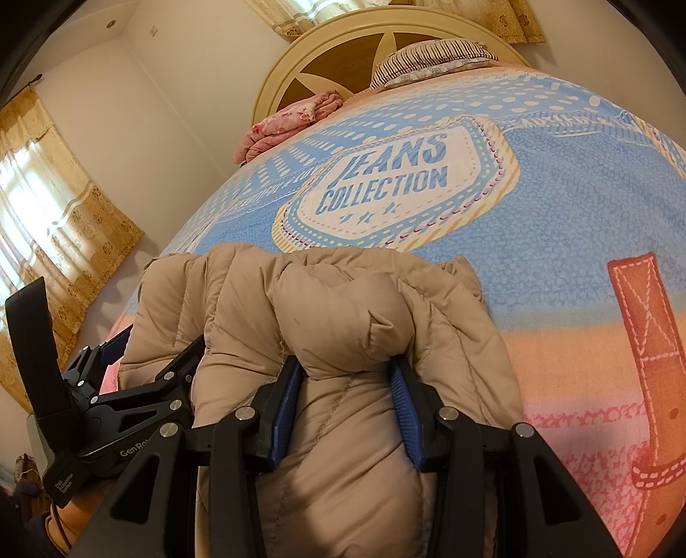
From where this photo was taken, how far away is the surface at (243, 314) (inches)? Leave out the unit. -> 4.7
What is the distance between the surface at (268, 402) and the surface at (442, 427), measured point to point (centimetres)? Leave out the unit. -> 5.6
